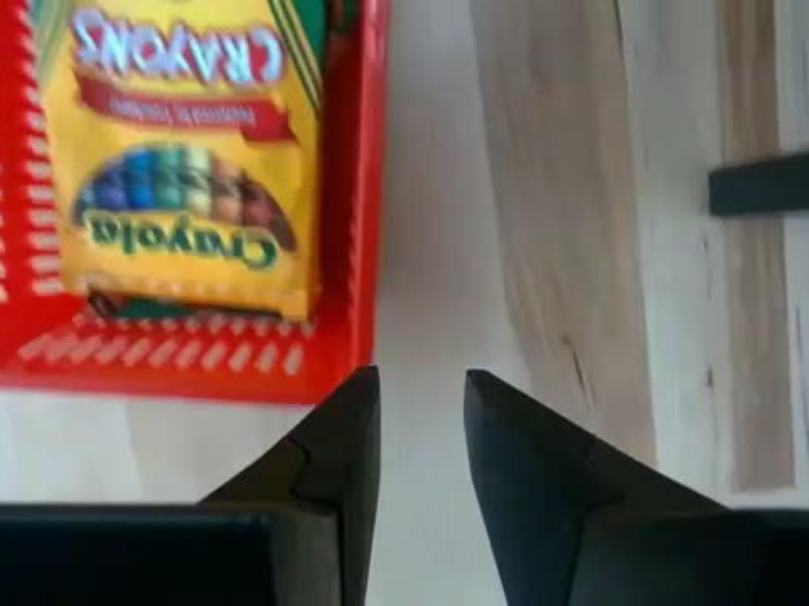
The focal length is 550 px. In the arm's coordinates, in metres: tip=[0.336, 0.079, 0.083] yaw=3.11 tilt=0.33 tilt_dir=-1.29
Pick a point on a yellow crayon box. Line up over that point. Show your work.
Yellow crayon box: at (186, 160)
Spot straight below the gripper: (427, 357)
Error right in the picture ≈ -0.059 m
Error up in the picture ≈ 0.054 m
Picture right, in the arm's axes = (cos(yaw), sin(yaw)) = (cos(3.11), sin(3.11)) = (-1.000, 0.032)
Picture up, in the arm's axes = (-sin(yaw), cos(yaw)) = (-0.032, -1.000)
Move = error right · picture right + error up · picture up = -0.059 · (-1.000, 0.032) + 0.054 · (-0.032, -1.000) = (0.057, -0.056) m
Goal = tip + move = (0.336, 0.079) + (0.057, -0.056) = (0.393, 0.023) m
Length of the move = √(0.057² + (-0.056)²) = 0.080 m
Already lined up (within 0.02 m)? 0.080 ≥ 0.02, so no
